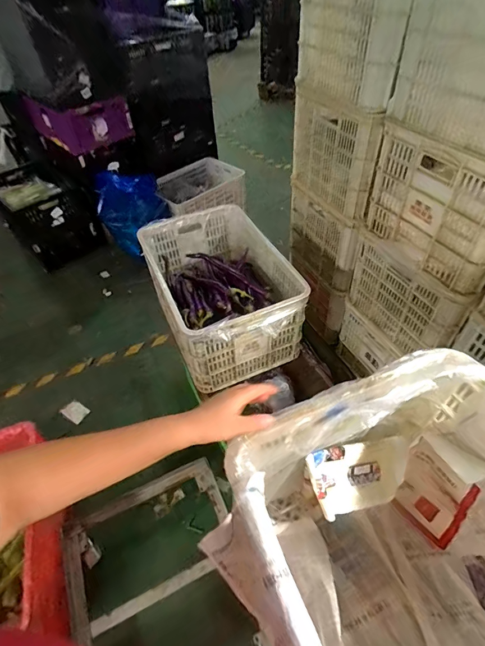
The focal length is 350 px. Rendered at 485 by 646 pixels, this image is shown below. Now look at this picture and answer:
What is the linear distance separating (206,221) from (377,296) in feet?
2.375

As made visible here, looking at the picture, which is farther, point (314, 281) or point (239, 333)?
point (314, 281)

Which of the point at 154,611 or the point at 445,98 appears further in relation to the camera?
the point at 154,611

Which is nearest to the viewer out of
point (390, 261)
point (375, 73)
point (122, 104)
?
point (375, 73)

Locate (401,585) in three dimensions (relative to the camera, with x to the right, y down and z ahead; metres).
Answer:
(0.279, 0.461, 0.621)

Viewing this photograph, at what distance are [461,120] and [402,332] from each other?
0.621m

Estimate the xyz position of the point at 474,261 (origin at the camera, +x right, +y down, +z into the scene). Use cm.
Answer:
(53.7, -14.3, 81.7)

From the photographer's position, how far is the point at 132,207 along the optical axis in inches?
85.27

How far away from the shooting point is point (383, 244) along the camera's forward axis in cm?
105.1

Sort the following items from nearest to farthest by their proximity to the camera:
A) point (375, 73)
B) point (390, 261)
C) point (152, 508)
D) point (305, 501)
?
point (305, 501) → point (375, 73) → point (390, 261) → point (152, 508)

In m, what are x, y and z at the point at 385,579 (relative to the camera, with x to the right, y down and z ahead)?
(0.255, 0.457, 0.628)

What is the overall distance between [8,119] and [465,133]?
259.2 centimetres

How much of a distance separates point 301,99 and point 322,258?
53.9 centimetres

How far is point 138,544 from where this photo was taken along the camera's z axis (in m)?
1.280

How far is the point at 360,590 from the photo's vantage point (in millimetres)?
617

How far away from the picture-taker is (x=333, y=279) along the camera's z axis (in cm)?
137.6

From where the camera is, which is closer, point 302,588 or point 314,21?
point 302,588

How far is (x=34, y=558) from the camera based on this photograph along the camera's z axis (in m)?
1.087

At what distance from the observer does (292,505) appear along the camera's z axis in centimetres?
71.7

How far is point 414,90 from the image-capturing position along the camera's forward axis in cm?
78.7

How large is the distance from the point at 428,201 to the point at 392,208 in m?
0.112

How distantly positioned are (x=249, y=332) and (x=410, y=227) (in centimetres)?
53.2

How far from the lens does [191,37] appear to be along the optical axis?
5.445 feet
